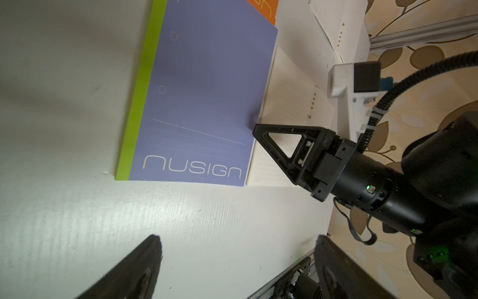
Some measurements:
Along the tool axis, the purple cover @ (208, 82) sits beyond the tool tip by 13.9 centimeters.
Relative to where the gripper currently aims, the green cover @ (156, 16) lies 7.1 centimeters to the left and 11.9 centimeters up.
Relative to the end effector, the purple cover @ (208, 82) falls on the left.
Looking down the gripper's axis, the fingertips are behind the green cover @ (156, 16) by 11.5 centimeters.
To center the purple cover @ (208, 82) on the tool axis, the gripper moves 3.5 centimeters to the left and 6.6 centimeters up.
